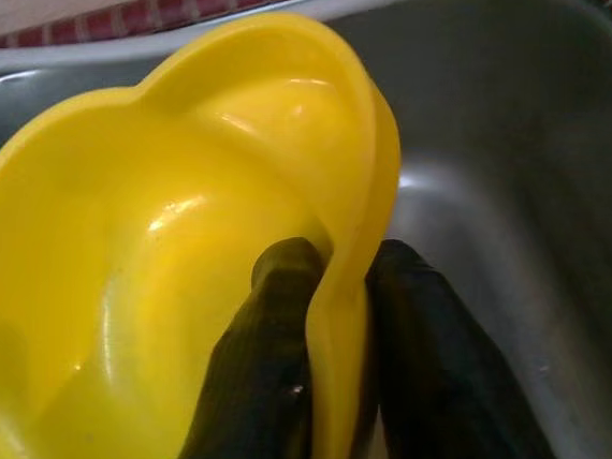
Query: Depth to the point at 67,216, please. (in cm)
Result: 11.6 centimeters.
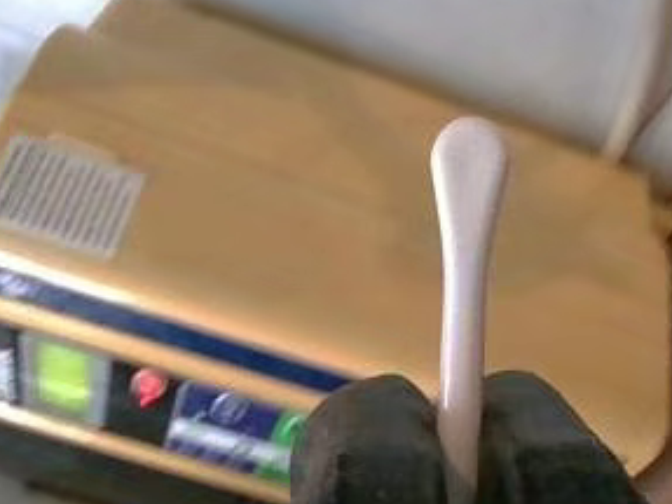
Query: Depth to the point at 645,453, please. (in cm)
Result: 34.0 centimeters.
